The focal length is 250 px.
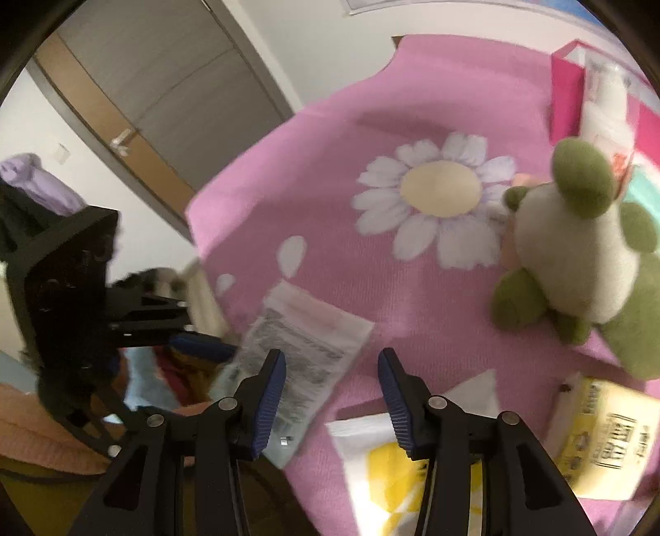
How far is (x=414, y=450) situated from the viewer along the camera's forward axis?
0.061 m

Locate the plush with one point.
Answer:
[576,268]

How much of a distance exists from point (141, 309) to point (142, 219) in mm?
1257

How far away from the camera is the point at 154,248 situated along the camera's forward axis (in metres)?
1.138

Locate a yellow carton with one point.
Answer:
(607, 433)

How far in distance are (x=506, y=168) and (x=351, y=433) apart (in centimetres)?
19.6

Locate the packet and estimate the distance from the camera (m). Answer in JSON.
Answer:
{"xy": [296, 342], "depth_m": 0.138}

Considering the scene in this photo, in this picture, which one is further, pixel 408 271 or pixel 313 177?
pixel 313 177

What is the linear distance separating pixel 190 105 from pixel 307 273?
1.252 m

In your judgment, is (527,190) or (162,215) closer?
(527,190)

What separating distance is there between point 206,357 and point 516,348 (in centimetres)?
18.0

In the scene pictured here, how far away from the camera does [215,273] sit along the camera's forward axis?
199 millimetres

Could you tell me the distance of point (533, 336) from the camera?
0.091 meters

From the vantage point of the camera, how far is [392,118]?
0.712 ft

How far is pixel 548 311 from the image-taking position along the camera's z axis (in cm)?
9.2

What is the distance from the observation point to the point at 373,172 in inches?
7.19

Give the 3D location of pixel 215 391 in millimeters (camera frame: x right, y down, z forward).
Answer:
(-76, 66, 144)

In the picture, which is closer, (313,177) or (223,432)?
(223,432)

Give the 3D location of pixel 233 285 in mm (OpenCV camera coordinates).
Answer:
(-74, -3, 181)

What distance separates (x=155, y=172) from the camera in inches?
36.20
